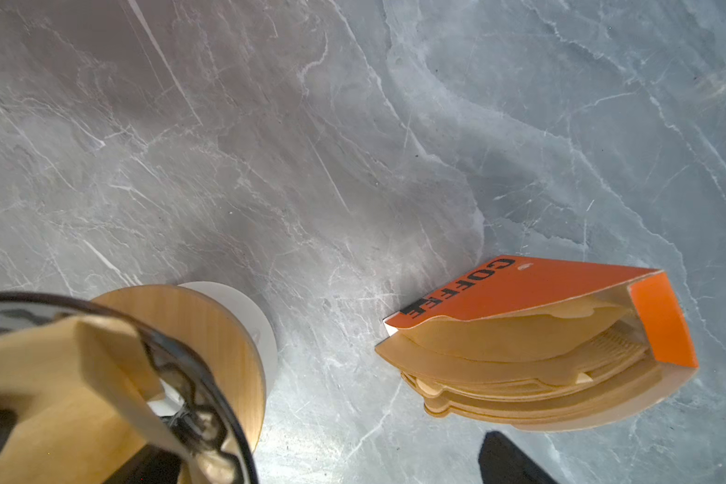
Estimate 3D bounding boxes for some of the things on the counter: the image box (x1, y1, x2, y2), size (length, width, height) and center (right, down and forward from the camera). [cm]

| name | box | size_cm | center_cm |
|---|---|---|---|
| orange coffee filter box | [376, 256, 698, 432] | [12.0, 8.0, 11.4] | [8.7, 6.4, 20.5] |

